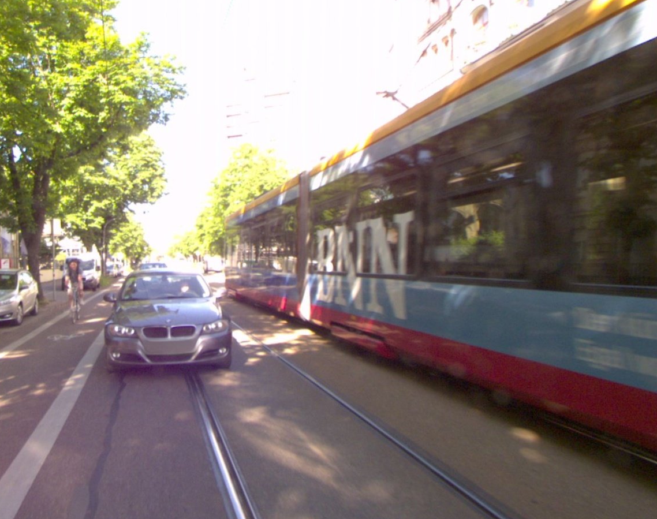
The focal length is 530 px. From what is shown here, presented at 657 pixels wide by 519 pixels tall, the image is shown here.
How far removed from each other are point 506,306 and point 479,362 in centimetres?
67

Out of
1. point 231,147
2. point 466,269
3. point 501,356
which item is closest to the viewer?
point 501,356

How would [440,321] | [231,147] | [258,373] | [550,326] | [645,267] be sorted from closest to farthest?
[645,267] → [550,326] → [440,321] → [258,373] → [231,147]

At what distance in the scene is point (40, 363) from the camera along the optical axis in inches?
315

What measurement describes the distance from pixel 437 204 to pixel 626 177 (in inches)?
260

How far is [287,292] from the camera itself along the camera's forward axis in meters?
11.7

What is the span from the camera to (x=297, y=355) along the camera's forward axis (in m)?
8.97

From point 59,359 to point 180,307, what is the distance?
2827mm

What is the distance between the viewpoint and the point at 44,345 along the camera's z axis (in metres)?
9.89

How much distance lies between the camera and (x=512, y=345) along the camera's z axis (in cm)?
491

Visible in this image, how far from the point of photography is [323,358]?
8.83 metres

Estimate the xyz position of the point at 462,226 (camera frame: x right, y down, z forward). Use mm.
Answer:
(1175, -312, 5671)

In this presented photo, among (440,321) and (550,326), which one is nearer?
(550,326)

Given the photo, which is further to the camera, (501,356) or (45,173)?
(45,173)

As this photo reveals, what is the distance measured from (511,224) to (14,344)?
9.71 meters

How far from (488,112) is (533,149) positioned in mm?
802

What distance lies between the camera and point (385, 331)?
7.16 metres

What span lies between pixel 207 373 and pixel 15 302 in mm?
8111

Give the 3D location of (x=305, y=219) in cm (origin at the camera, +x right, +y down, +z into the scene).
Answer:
(-54, -77, 1039)

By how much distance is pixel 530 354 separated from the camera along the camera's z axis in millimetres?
4713

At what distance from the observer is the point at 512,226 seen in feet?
16.6

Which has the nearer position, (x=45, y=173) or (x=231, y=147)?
(x=45, y=173)

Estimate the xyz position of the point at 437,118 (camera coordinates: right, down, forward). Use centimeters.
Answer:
(102, -147, 609)
